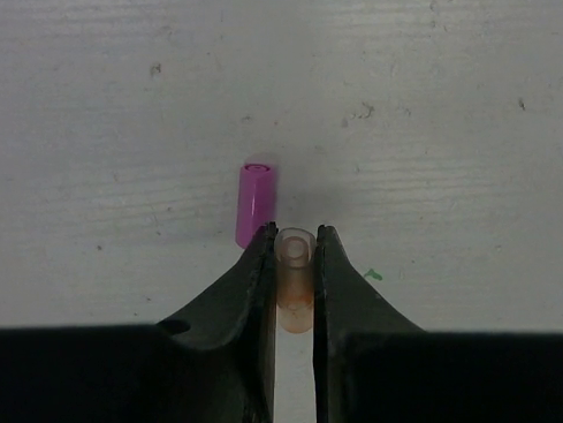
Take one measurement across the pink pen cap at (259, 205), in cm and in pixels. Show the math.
Real span ≈ 1.4 cm
Edges: (237, 204), (274, 206)
Span in the image = sqrt((274 - 237)^2 + (206 - 204)^2) = 37 px
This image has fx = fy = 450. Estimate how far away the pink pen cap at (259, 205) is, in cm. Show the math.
Distance = focal length * real span / span in the image = 450 * 1.4 / 37 = 17.0 cm
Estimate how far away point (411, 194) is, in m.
0.17
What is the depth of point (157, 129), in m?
0.16
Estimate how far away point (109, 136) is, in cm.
15.7
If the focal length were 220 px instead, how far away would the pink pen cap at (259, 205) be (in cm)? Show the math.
Distance = focal length * real span / span in the image = 220 * 1.4 / 37 = 8.3 cm
